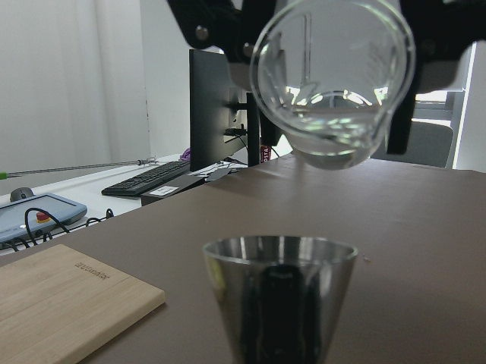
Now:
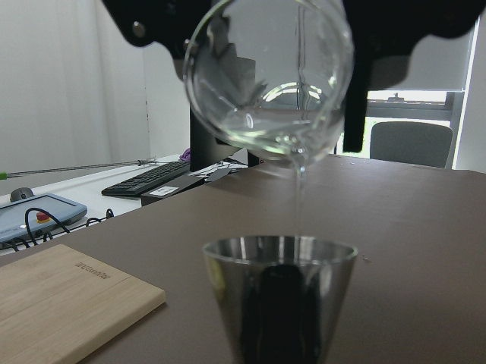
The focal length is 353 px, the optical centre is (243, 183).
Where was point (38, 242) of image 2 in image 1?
[38, 242]
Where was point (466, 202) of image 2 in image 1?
[466, 202]
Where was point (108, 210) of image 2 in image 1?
[108, 210]
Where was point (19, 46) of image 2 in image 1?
[19, 46]
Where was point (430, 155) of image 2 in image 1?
[430, 154]
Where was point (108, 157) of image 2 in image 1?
[108, 157]
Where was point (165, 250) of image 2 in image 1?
[165, 250]
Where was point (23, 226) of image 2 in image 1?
[23, 226]
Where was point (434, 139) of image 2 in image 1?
[434, 138]
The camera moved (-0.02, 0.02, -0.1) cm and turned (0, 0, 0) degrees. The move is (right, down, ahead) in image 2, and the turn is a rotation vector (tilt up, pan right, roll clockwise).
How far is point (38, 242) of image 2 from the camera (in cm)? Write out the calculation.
In image 1: (38, 242)
Lens distortion: small
Corrected for the turn = (38, 242) rotated by (0, 0, 0) degrees = (38, 242)
Shift in x = 38 - 38 = 0 px, too small to triangulate
Depth by eye: about 84.3 cm
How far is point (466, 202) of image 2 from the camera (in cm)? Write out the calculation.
In image 1: (466, 202)
Lens distortion: small
Corrected for the turn = (466, 202) rotated by (0, 0, 0) degrees = (466, 202)
Shift in x = 466 - 466 = 0 px, too small to triangulate
Depth by eye: about 82.3 cm
